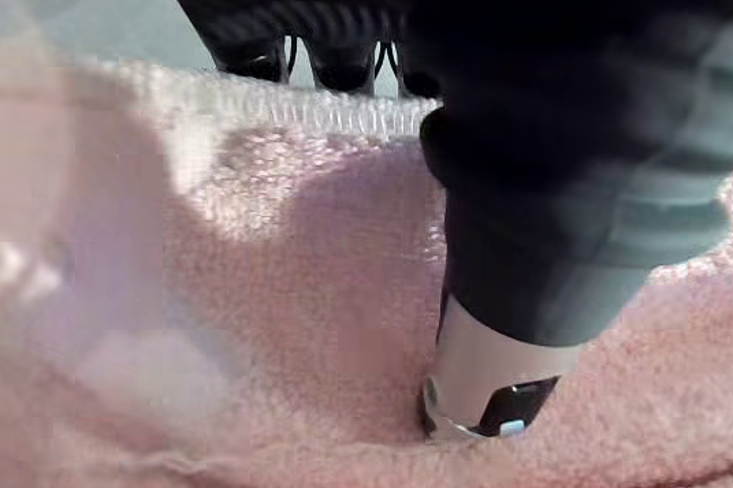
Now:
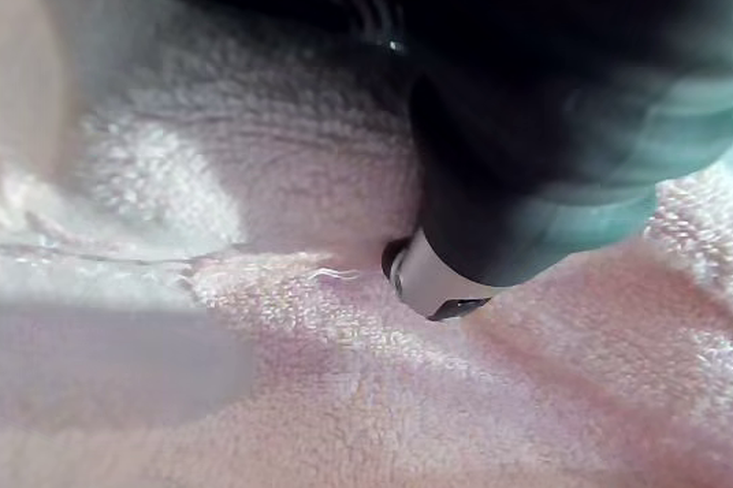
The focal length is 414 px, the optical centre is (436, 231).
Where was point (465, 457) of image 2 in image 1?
hidden
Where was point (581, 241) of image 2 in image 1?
moved
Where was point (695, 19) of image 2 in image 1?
on the gripper
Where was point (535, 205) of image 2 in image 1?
moved
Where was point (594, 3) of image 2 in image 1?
on the gripper
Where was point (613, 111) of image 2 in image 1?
on the gripper
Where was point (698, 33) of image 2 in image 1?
on the gripper
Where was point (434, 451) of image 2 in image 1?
hidden
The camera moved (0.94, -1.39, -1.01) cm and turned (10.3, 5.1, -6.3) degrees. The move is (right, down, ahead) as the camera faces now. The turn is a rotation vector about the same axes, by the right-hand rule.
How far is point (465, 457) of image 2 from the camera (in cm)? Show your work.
In image 1: hidden, so can't triangulate
Depth by eye ≈ 13.7 cm
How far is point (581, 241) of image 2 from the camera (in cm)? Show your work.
In image 1: it moved, so can't triangulate
Depth by eye ≈ 8.2 cm
